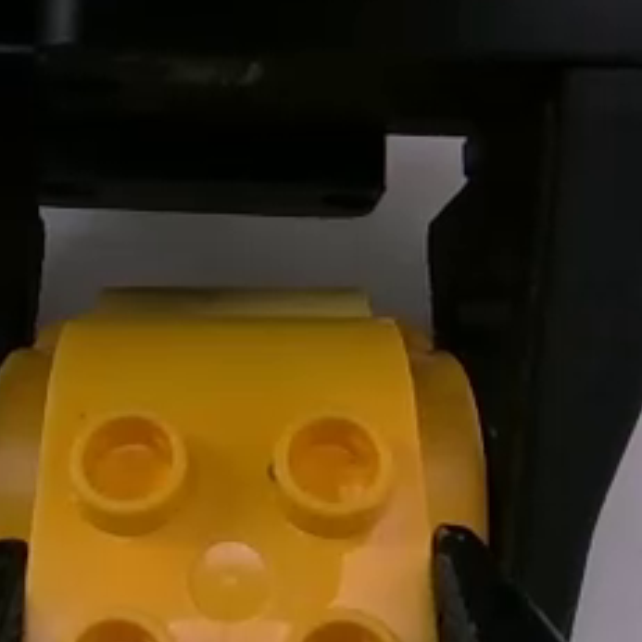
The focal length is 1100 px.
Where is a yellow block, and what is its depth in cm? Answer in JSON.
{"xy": [212, 465], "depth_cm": 9.1}
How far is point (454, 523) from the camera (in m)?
0.093
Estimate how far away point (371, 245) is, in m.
0.174
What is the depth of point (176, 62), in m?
0.103
